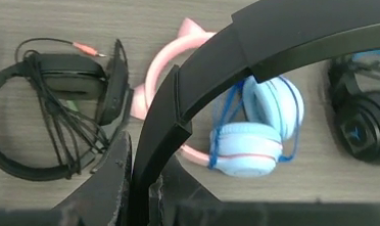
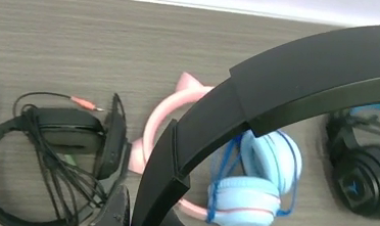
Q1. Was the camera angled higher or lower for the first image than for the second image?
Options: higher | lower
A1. lower

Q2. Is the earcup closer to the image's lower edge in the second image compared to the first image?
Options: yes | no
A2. yes

